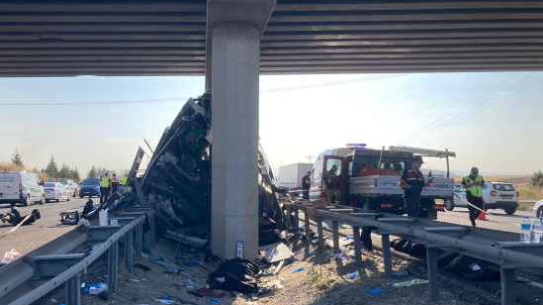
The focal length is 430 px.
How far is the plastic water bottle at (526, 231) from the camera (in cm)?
523.8
